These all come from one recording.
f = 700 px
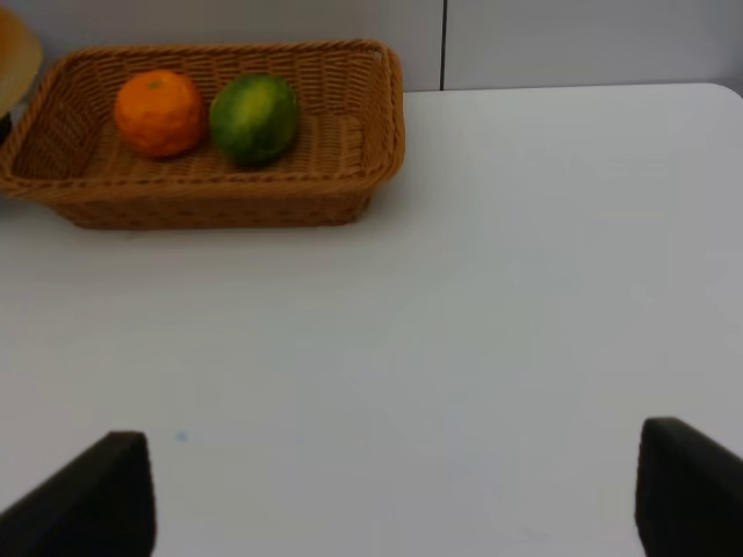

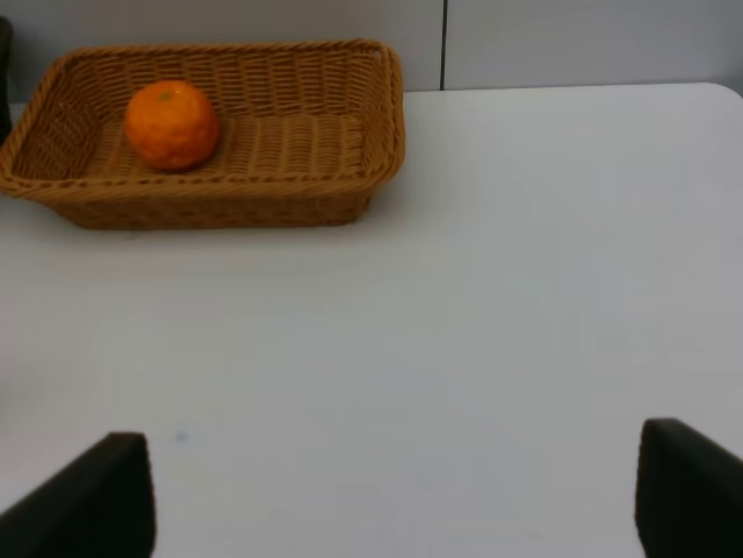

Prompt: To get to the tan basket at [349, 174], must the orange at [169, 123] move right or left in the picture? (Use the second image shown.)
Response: right

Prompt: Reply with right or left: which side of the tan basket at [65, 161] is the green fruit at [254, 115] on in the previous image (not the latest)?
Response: right

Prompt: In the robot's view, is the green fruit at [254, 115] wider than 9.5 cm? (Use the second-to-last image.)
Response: no

